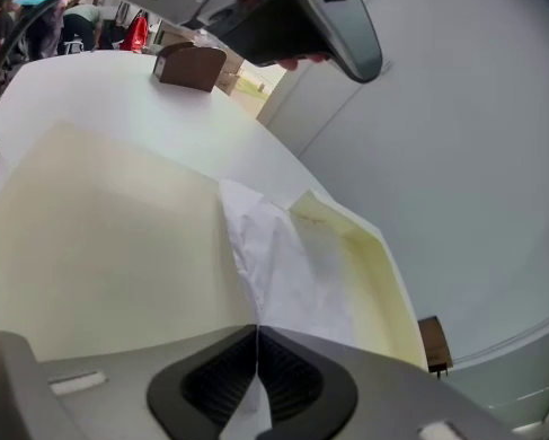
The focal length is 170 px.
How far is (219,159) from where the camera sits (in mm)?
251

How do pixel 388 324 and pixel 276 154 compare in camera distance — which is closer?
pixel 388 324

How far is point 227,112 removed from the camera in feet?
1.295

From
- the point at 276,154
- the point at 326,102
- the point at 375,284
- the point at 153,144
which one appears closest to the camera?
the point at 153,144

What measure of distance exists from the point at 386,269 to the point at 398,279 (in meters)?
0.032

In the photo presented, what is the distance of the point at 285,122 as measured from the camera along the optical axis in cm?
96.6

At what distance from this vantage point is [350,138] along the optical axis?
32.27 inches

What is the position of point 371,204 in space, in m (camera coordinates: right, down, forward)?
(0.521, -0.090, 0.868)

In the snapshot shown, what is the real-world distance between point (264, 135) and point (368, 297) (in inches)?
17.16

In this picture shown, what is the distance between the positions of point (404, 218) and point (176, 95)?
1045 millimetres

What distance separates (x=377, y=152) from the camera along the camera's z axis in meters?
0.773

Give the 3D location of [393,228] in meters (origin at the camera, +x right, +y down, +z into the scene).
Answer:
(0.646, 0.030, 0.832)

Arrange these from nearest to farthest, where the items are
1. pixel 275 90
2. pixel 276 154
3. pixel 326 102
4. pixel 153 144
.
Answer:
1. pixel 153 144
2. pixel 276 154
3. pixel 326 102
4. pixel 275 90

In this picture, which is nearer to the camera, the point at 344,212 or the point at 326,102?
the point at 344,212

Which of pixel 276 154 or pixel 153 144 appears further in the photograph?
pixel 276 154

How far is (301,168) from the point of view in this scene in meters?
0.452

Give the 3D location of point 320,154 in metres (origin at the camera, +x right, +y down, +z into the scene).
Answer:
(0.259, -0.369, 0.928)

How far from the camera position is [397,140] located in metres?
0.702

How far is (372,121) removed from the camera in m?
0.733

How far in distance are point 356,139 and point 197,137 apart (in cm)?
81.5

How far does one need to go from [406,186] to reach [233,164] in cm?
86.3

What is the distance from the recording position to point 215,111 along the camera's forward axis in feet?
1.187

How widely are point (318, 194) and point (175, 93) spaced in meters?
0.399
